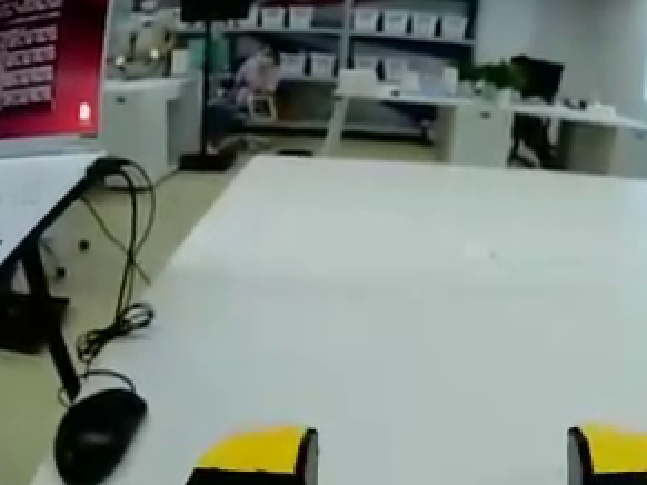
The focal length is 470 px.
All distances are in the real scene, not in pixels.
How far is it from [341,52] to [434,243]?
5.309m

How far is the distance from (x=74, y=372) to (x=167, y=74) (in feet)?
14.854

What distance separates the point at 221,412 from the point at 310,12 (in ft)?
19.263

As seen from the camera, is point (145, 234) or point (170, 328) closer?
point (170, 328)

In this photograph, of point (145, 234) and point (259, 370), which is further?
point (145, 234)

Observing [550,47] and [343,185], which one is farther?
[550,47]

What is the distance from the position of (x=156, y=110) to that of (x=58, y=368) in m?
3.302

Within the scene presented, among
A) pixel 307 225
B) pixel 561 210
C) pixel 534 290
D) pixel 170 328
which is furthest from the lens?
pixel 561 210

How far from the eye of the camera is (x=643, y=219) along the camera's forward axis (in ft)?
2.882

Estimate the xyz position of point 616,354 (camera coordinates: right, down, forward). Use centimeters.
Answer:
(32.5, 13.4, 44.6)

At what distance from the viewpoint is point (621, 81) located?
4.085m

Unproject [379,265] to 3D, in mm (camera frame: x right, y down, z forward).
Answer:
(80, 34, 673)

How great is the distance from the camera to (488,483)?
31.4 centimetres

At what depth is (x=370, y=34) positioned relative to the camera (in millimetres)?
5438

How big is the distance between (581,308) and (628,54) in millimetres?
4901

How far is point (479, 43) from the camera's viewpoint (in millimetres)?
5305

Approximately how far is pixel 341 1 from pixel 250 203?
532.2cm

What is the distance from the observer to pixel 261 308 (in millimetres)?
569

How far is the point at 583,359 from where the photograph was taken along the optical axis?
1.467ft

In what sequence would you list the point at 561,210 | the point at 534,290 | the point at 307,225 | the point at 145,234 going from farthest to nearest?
1. the point at 145,234
2. the point at 561,210
3. the point at 307,225
4. the point at 534,290

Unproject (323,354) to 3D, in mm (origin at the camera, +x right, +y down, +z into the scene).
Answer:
(-3, 117, 483)

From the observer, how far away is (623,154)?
120.40 inches

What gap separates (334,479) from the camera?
33.2 cm
